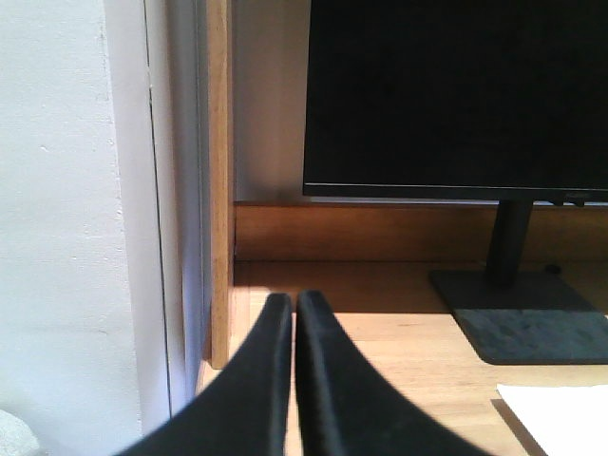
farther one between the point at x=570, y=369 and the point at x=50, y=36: the point at x=570, y=369
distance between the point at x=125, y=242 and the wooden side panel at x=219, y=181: 0.091 metres
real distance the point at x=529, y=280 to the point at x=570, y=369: 0.165 metres
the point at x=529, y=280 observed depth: 0.608 metres
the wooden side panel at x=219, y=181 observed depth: 0.374 metres
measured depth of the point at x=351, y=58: 0.405 metres
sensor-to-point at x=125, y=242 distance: 0.381 metres
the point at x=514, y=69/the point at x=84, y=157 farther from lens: the point at x=514, y=69
